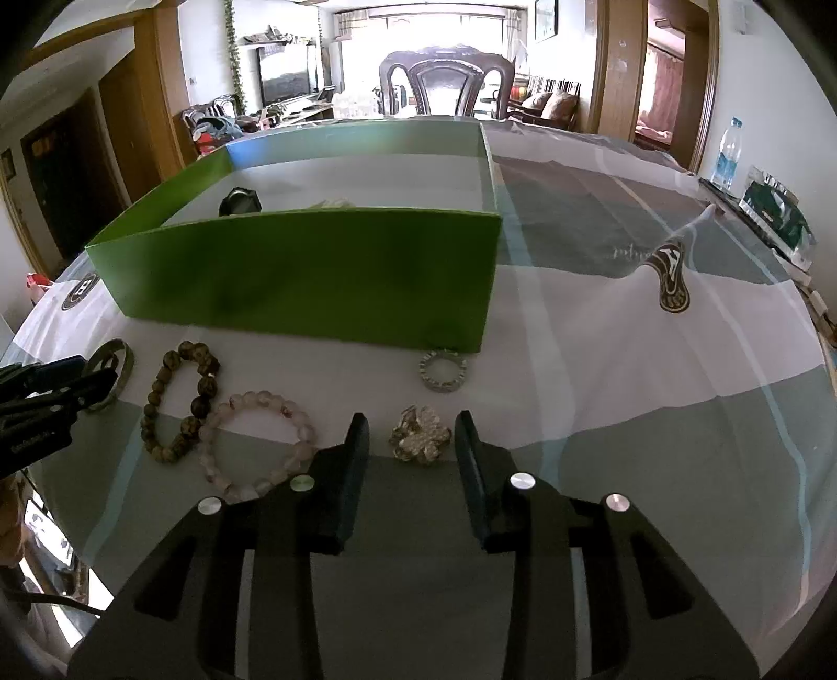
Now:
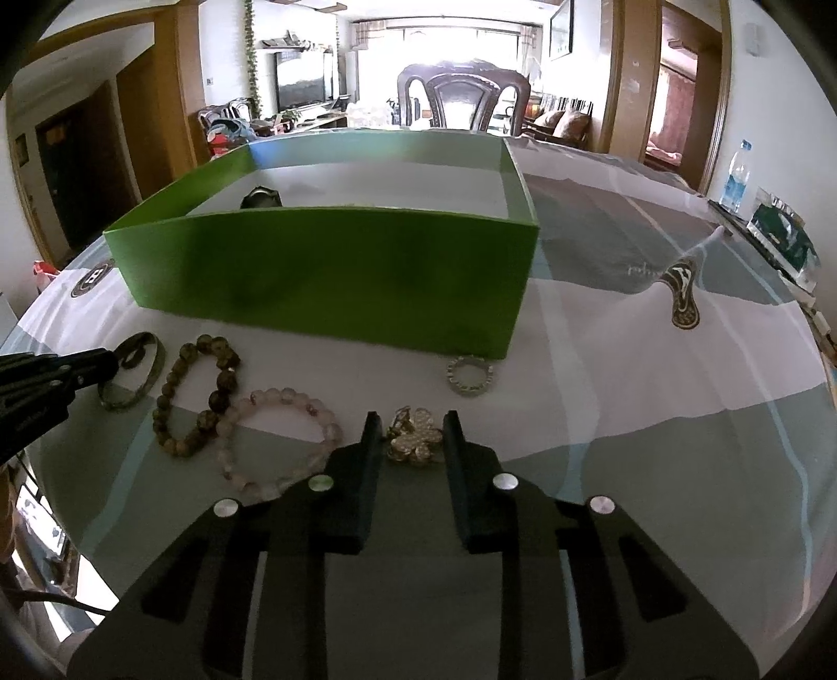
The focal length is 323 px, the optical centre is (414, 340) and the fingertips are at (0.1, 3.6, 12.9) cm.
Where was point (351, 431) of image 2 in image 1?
[326, 432]
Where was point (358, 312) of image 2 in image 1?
[330, 311]
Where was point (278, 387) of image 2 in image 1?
[255, 390]
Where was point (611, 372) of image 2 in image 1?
[593, 361]
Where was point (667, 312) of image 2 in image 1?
[654, 295]
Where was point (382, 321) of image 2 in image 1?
[354, 319]
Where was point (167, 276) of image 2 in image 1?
[150, 286]
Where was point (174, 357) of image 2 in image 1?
[160, 365]
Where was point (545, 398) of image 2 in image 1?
[521, 391]
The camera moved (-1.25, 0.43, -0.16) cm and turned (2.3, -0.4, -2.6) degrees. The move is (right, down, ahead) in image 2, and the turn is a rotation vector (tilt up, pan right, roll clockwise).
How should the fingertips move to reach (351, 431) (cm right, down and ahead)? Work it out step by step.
In image 1: (326, 432)
Lens distortion: too large to triangulate
Depth ~ 13.2 cm
Right of the camera ~ -2.7 cm
Down from the camera ~ 3.9 cm
From the fingertips = (right, down, depth) - fingertips = (-2.7, 3.9, 13.2) - (0.1, 3.6, 12.9) = (-2.8, 0.3, 0.3) cm
Between the fingers? maybe
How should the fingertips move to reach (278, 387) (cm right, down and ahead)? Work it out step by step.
In image 1: (255, 390)
Lens distortion: too large to triangulate
Depth ~ 14.7 cm
Right of the camera ~ -6.6 cm
Down from the camera ~ 2.3 cm
From the fingertips = (right, down, depth) - fingertips = (-6.6, 2.3, 14.7) - (0.1, 3.6, 12.9) = (-6.7, -1.3, 1.8) cm
Between the fingers? no
